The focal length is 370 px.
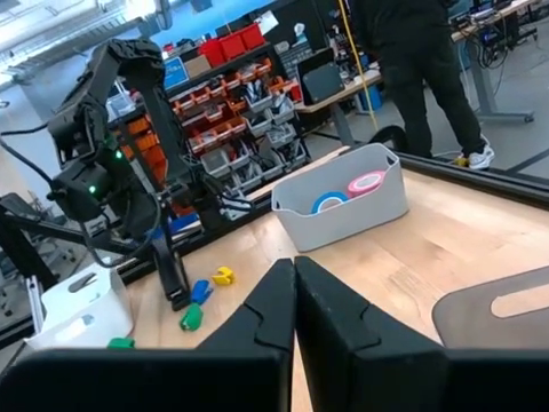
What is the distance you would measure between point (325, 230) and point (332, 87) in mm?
1986

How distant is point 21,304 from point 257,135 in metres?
2.671

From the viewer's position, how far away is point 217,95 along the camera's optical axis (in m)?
2.315

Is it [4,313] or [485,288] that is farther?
[4,313]

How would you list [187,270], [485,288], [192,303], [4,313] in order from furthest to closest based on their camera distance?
[4,313], [187,270], [192,303], [485,288]

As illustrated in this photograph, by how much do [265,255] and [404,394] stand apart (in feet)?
1.886

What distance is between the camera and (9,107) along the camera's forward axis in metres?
4.491

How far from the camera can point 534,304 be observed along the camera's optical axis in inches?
10.17

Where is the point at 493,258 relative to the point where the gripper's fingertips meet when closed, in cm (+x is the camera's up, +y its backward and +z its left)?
(-3.4, -28.3, -22.1)

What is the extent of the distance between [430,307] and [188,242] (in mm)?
516

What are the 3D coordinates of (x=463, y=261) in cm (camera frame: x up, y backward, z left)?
(-6.0, -40.8, -20.3)

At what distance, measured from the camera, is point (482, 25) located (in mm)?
2519

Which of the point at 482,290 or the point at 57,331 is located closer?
the point at 482,290

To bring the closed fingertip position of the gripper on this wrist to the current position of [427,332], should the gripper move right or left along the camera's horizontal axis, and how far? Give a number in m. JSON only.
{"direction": "right", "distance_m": 0.134}

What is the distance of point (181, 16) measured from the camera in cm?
445.1

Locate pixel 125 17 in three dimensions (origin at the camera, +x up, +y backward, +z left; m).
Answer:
(2.253, -4.347, 1.792)

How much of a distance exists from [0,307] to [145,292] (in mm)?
3450

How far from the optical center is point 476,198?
0.507 metres

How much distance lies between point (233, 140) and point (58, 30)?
10.759 feet

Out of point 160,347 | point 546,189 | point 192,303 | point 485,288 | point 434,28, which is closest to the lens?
point 485,288

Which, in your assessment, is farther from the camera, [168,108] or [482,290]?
[168,108]

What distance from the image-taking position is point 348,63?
2.521 metres

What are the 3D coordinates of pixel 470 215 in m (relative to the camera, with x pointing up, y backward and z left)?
(-0.012, -0.479, -0.246)

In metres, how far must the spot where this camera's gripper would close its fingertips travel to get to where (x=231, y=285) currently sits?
0.482

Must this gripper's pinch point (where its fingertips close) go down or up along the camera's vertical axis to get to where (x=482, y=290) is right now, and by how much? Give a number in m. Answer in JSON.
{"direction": "down", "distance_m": 0.038}

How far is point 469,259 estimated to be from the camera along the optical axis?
405 mm

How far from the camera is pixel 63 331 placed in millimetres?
513
